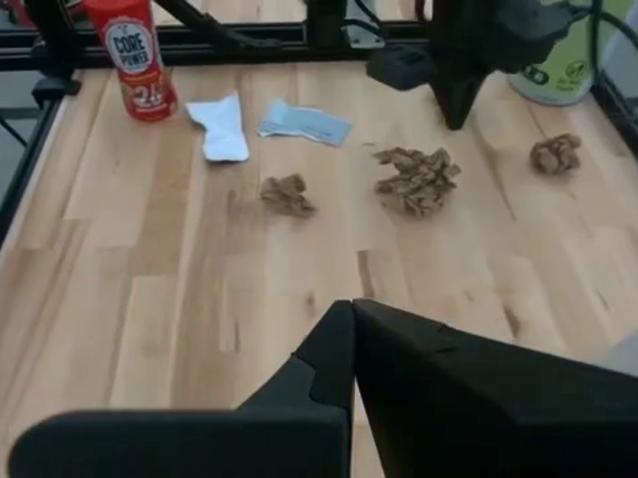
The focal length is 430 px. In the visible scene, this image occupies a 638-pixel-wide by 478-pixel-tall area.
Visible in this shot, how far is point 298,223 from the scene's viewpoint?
0.459 meters

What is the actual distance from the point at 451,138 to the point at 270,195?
247mm

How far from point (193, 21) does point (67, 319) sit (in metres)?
0.407

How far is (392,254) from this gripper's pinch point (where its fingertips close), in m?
0.339

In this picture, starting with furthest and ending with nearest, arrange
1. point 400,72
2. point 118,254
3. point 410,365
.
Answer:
point 118,254 → point 400,72 → point 410,365

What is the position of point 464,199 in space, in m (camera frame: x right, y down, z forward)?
(0.163, -0.044, 0.486)

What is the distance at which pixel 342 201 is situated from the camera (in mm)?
479

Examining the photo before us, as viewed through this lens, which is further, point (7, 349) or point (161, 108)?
point (161, 108)

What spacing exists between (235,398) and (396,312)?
0.975 ft

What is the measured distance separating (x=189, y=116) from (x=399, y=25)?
347 millimetres

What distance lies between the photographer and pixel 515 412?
44 mm

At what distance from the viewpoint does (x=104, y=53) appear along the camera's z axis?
23.53 inches

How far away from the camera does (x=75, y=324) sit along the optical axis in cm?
38.5

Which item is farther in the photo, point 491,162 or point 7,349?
point 491,162

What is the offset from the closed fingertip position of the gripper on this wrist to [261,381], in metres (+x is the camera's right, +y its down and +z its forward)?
(-0.057, 0.102, 0.254)

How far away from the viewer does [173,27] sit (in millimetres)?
628

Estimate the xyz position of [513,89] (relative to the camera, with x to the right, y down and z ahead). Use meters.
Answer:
(0.271, -0.208, 0.603)

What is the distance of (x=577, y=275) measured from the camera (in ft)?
1.426

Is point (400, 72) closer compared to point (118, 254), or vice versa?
point (400, 72)

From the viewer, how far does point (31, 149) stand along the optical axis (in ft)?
1.664

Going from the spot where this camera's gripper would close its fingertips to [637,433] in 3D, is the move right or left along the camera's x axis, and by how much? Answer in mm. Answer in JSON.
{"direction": "right", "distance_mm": 17}

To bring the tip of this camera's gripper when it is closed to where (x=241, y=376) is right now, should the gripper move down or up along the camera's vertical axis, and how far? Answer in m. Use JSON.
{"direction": "down", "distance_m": 0.098}

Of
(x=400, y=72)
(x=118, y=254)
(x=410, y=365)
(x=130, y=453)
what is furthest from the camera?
(x=118, y=254)

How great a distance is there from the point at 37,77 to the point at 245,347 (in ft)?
1.629

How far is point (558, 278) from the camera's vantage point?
43.3 centimetres

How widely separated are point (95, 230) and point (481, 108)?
0.499 meters

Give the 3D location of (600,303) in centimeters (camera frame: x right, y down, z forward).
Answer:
(27.1, 6.2, 41.8)
